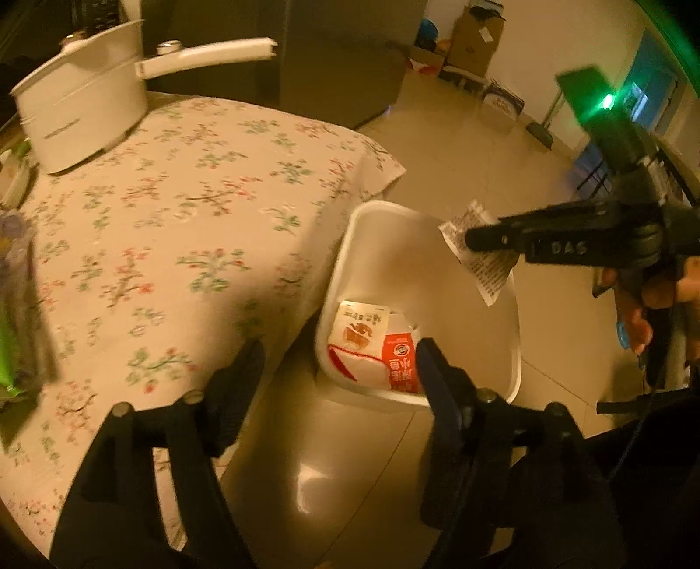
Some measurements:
- Can you see whether pixel [302, 130] or pixel [313, 102] is farther from the camera?
- Pixel [313, 102].
- Length of the straight line joining pixel [147, 368] and pixel [446, 60]? Give it in m.
- 2.588 m.
- Verify: pixel [147, 368] has smaller depth from the camera than pixel [510, 132].
- Yes.
- Is the gap between the camera and pixel [473, 409] smaller than 0.03 m?
- No.
- At what distance from the camera does pixel [446, 60] appear? Give it in m.
- 1.590 m.
- What depth would a depth sensor at the camera report for pixel [253, 100]? Give it in m.
- 0.458 m.
